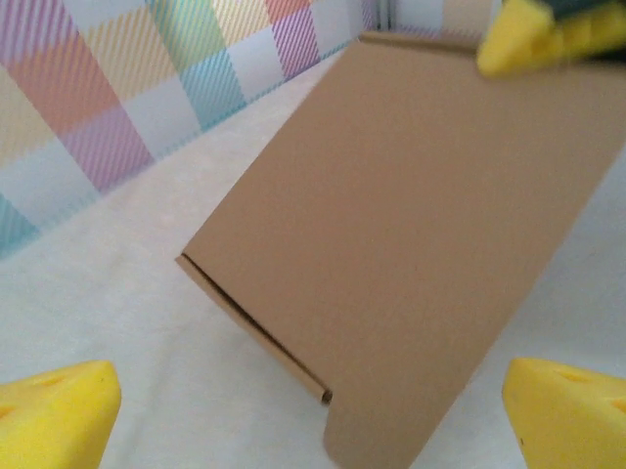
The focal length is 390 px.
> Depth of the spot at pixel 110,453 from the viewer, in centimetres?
~26.7 centimetres
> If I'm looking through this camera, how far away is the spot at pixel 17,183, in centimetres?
~45.3 centimetres
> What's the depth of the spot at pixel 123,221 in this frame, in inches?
~17.7 inches
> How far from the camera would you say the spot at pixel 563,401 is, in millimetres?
~73 millimetres
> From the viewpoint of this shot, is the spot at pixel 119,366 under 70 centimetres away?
Yes
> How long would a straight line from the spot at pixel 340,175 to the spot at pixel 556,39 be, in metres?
~0.121 metres
